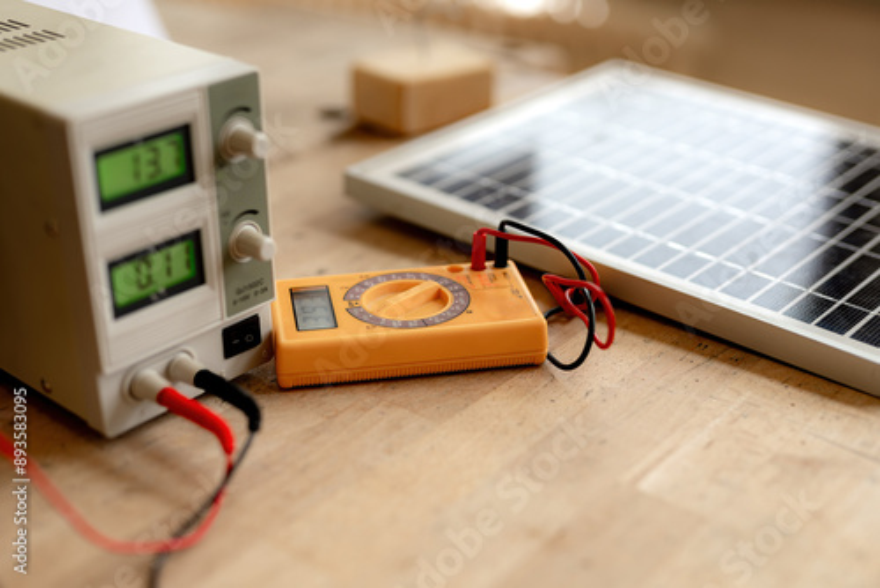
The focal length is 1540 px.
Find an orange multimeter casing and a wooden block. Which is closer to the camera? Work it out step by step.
Orange multimeter casing: pixel (403, 323), depth ≈ 71.8 cm
Wooden block: pixel (421, 87), depth ≈ 97.9 cm
Compare the depths: 71.8 < 97.9
Closer: orange multimeter casing
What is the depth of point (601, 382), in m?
0.72
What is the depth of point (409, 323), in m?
0.72
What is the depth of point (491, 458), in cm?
67.1
